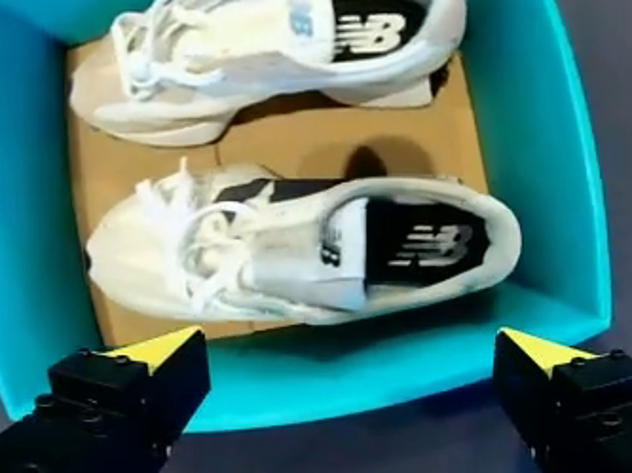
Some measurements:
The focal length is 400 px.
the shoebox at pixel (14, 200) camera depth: 230 millimeters
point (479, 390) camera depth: 321 millimeters
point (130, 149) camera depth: 305 millimeters
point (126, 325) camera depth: 319 millimeters
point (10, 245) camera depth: 221 millimeters
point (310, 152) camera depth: 303 millimeters
